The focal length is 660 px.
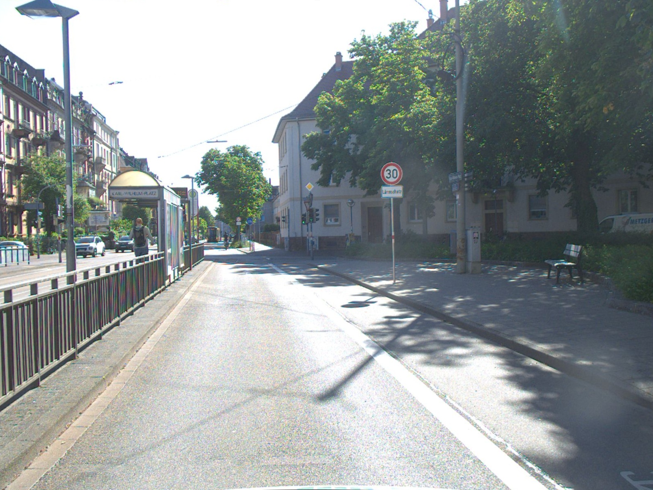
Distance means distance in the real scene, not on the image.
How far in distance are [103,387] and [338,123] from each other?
42896 mm

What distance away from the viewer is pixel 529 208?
151 ft

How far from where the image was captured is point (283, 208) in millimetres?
59808

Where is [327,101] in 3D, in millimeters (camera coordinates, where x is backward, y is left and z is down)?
(-44714, -97, -9278)

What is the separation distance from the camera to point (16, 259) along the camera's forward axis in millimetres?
34221

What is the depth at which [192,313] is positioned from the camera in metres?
12.5

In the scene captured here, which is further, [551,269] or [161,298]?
[551,269]

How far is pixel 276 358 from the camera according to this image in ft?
25.9

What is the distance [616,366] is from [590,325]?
8.21ft

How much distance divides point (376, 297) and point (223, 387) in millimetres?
9160

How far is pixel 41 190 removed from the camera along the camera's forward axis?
62.7 meters

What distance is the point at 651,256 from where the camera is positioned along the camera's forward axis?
41.5 ft

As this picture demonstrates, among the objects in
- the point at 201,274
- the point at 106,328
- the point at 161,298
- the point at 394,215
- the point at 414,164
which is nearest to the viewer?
the point at 106,328

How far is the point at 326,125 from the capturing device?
48173mm

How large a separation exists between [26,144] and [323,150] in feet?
130

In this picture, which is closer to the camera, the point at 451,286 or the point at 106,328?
the point at 106,328

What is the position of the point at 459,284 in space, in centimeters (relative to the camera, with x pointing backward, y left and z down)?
(-1657, -334, 95)

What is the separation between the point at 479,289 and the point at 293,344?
7.26 metres

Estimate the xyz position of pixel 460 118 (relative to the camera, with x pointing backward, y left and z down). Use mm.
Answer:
(-25080, -5095, -4571)

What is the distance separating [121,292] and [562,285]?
29.7ft

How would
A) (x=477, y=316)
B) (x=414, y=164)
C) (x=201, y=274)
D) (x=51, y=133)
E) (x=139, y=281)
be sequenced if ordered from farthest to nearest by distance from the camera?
(x=51, y=133) → (x=414, y=164) → (x=201, y=274) → (x=139, y=281) → (x=477, y=316)

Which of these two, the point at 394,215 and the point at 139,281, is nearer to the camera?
the point at 139,281

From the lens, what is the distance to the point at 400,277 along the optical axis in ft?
63.3
